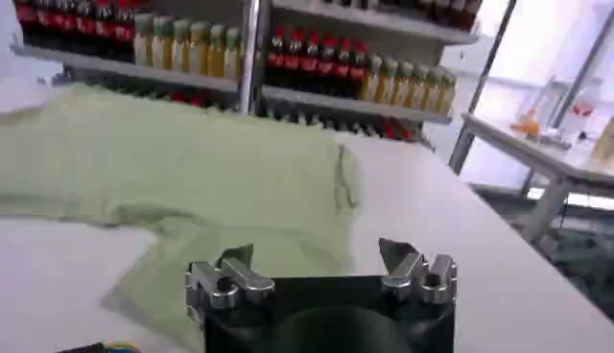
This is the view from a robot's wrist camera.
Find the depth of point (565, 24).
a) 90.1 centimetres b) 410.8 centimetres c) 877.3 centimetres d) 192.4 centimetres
d) 192.4 centimetres
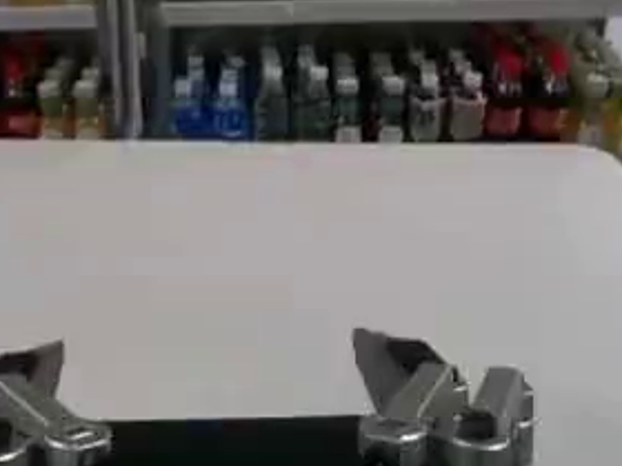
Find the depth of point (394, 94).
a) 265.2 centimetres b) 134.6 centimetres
b) 134.6 centimetres
